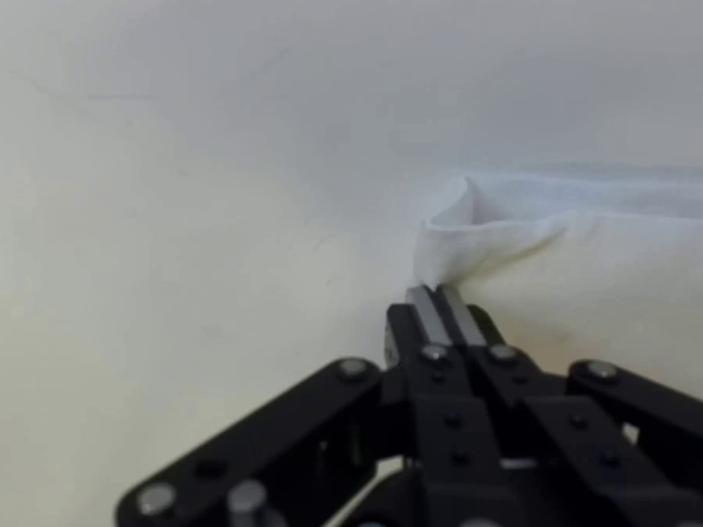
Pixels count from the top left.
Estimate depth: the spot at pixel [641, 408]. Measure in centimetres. Approx. 11.2 centimeters.
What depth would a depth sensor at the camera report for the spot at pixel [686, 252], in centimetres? Approx. 18.6 centimeters.
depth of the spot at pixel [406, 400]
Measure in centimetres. Approx. 12.0 centimeters.
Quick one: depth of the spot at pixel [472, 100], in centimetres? Approx. 17.5 centimeters.
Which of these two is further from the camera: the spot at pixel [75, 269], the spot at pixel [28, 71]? The spot at pixel [75, 269].
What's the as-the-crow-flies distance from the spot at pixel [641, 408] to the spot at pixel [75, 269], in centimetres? Approx. 19.5 centimeters.
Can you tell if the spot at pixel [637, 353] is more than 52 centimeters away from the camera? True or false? False.
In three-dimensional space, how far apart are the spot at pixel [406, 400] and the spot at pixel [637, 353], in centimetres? Approx. 12.6 centimeters.
